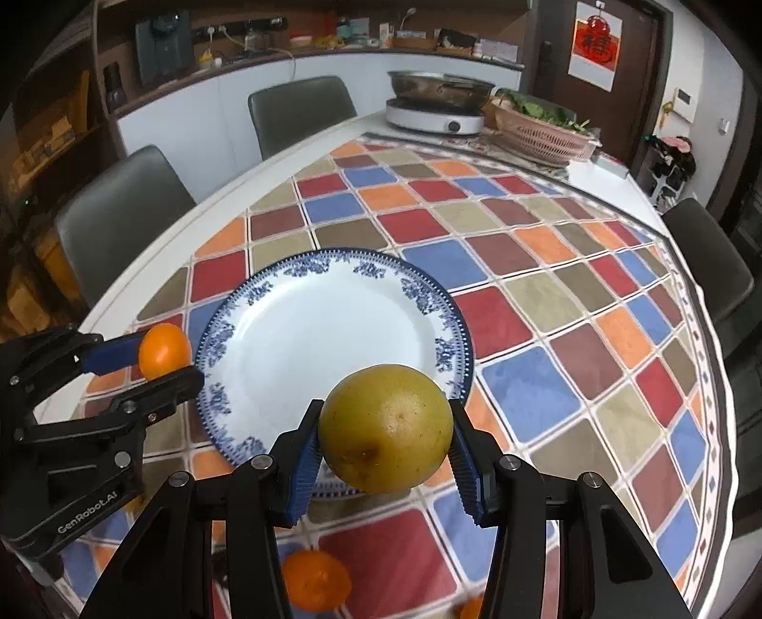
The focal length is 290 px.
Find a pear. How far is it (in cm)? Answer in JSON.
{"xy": [386, 427], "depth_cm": 7.6}
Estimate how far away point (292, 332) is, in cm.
23.0
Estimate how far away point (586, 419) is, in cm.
18.7
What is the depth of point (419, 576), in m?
0.13
